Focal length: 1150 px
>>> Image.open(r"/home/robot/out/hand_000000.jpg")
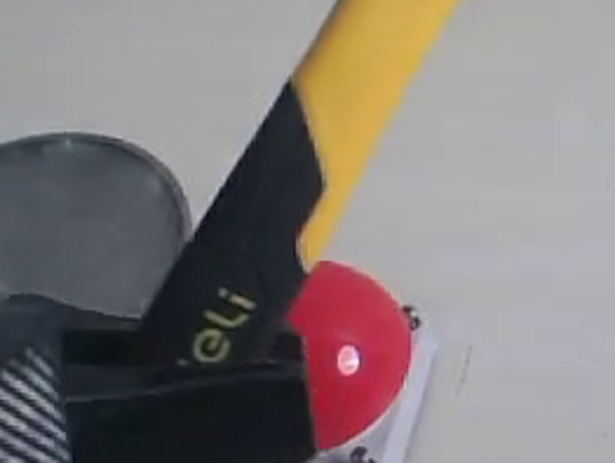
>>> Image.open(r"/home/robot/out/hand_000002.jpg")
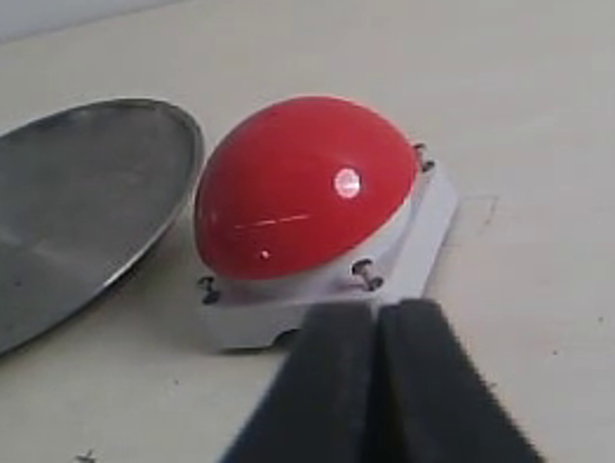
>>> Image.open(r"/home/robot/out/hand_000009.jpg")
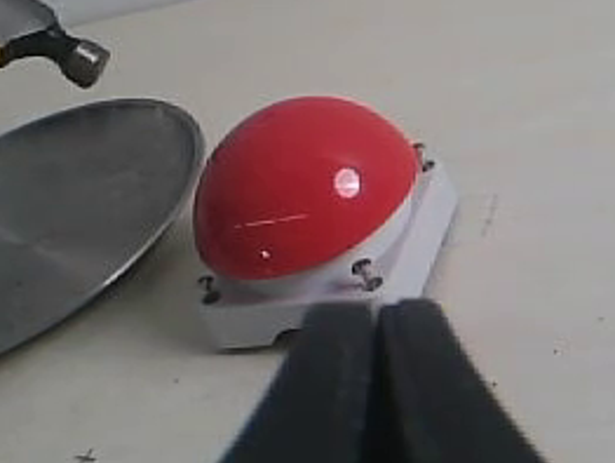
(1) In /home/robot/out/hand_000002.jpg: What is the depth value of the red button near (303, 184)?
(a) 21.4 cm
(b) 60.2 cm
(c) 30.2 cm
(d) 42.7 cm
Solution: d
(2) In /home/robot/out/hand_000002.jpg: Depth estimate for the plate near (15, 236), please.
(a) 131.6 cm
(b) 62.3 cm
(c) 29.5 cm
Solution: b
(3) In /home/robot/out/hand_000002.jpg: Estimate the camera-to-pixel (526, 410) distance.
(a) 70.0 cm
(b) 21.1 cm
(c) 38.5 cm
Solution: c
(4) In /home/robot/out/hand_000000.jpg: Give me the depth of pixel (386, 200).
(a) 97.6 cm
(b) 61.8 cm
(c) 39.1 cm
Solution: b
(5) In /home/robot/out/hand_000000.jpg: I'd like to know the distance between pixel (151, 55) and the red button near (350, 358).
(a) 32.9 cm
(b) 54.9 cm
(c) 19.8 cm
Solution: a
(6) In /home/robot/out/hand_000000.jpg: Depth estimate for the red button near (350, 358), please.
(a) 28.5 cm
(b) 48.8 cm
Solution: b
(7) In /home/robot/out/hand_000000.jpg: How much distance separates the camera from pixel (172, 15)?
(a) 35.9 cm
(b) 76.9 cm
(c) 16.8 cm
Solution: b
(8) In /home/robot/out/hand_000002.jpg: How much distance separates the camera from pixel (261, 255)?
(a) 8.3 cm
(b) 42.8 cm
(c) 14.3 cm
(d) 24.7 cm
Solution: b
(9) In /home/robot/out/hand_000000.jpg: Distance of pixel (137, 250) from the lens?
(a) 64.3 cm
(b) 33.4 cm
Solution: a
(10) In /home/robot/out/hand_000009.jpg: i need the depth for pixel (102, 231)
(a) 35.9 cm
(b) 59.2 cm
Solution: b
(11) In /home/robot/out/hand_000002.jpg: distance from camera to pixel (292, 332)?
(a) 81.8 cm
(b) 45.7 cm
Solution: b
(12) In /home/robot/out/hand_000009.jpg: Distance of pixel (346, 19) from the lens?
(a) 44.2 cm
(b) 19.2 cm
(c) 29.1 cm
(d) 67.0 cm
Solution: d
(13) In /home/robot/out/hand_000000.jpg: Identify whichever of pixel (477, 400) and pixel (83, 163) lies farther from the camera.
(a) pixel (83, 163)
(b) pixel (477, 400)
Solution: a
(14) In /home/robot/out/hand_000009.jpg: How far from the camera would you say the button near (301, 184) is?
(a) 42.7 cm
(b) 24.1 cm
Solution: a
